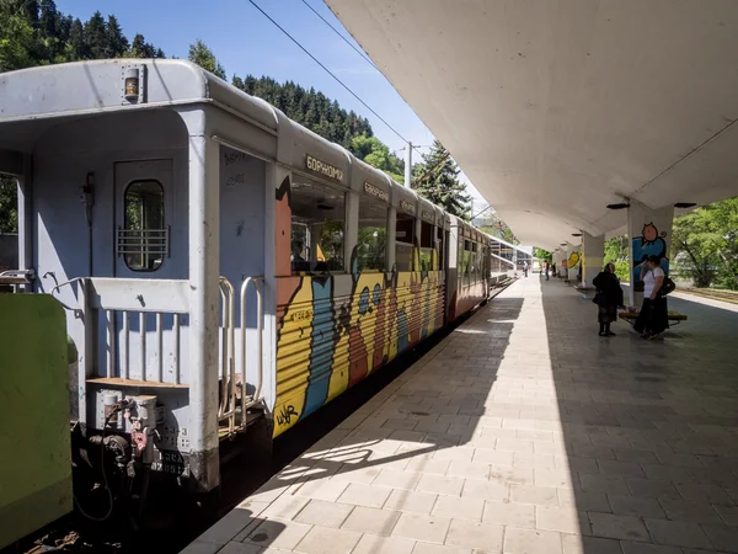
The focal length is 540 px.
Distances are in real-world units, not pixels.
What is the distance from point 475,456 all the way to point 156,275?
3000 millimetres

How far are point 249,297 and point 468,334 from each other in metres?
8.91

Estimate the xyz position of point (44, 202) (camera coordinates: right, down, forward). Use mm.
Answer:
(-2638, -606, 4418)

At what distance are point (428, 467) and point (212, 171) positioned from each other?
9.09ft

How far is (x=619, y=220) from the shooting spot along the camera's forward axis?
22.5 metres

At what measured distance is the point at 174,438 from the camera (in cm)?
349

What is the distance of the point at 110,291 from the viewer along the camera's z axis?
361 centimetres

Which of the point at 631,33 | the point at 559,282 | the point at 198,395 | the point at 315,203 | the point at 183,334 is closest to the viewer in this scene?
the point at 198,395

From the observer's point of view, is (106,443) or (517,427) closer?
(106,443)

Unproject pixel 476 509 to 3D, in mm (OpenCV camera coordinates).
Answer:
(714, 1537, 3600)

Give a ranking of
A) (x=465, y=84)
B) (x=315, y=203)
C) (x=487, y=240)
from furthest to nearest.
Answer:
1. (x=487, y=240)
2. (x=465, y=84)
3. (x=315, y=203)

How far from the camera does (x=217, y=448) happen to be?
3.45 metres

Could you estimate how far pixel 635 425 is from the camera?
5.50 metres

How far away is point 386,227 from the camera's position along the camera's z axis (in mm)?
6922

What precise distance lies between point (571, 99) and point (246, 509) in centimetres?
759

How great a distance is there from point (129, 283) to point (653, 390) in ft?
21.1

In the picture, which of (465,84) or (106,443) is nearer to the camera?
(106,443)

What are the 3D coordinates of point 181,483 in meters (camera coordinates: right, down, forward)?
(-1.19, 1.31, 3.45)

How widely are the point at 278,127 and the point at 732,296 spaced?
28.3m

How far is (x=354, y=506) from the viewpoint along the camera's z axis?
3.61 meters

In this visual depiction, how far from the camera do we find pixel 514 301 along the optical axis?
23469 mm

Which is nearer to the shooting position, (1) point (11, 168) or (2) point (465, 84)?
(1) point (11, 168)

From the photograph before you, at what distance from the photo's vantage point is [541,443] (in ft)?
16.3
